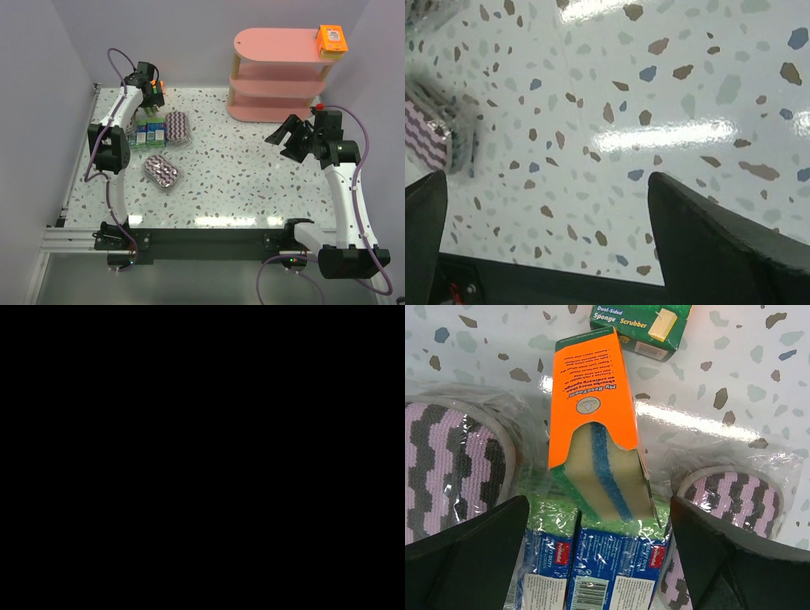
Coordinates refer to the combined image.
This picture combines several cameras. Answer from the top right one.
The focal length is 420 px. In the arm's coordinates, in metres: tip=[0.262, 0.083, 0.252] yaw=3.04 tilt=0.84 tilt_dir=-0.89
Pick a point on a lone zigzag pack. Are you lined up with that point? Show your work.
Lone zigzag pack: pixel (421, 125)
Where the gripper would land, going straight down: (738, 77)
Gap right in the picture ~ -0.347 m
Gap up in the picture ~ -0.093 m
Picture right, in the arm's axes = (cos(yaw), sin(yaw)) = (cos(3.04), sin(3.04)) = (-0.995, 0.101)
Picture up, in the arm's axes = (-sin(yaw), cos(yaw)) = (-0.101, -0.995)
Move = gap right * picture right + gap up * picture up = -0.347 * (-0.995, 0.101) + (-0.093) * (-0.101, -0.995) = (0.355, 0.057) m
New position = tip + move = (0.262, 0.083) + (0.355, 0.057) = (0.617, 0.140) m
Length of the move = sqrt(0.355**2 + 0.057**2) = 0.360 m
Lined up (within 0.02 m)? 0.360 >= 0.02, so no
